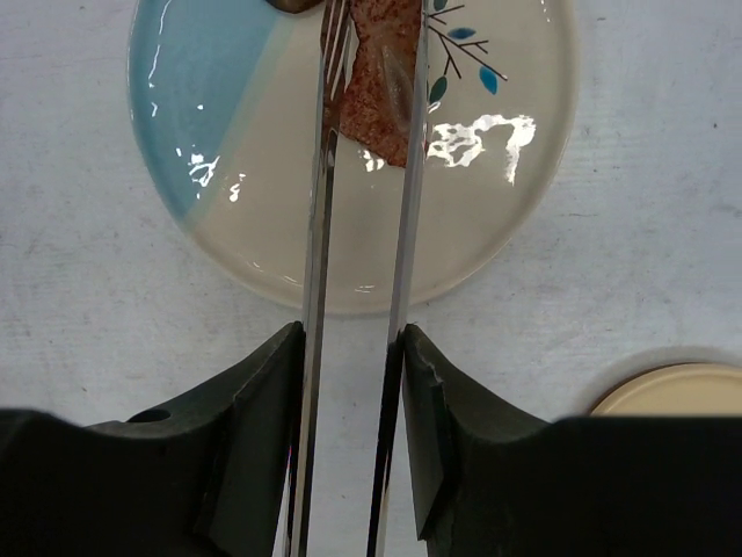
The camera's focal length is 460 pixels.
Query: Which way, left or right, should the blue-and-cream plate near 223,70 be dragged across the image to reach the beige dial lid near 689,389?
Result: Right
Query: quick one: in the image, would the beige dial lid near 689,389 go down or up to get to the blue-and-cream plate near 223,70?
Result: Up
